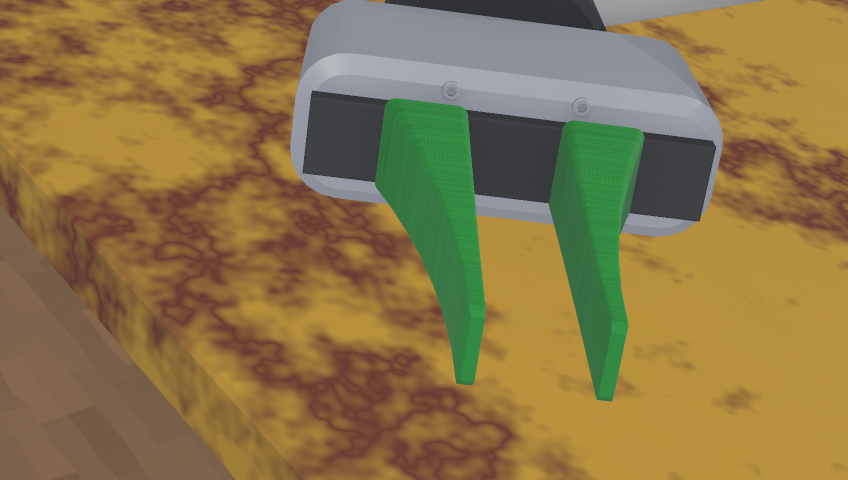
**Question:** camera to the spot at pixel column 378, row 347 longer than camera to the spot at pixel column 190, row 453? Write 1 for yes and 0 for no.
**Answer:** 0

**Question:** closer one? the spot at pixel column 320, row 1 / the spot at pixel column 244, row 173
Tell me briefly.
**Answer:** The spot at pixel column 244, row 173 is in front.

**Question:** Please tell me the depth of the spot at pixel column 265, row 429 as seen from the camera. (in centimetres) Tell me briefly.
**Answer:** Roughly 48.0 cm.

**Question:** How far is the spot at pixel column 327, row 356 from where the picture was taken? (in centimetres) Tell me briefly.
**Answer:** Around 51.9 cm.

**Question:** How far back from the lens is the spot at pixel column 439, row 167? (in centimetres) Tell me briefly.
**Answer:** It's roughly 34.9 cm from the lens.

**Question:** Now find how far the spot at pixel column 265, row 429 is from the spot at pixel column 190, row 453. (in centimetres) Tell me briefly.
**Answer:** ~127.7 cm

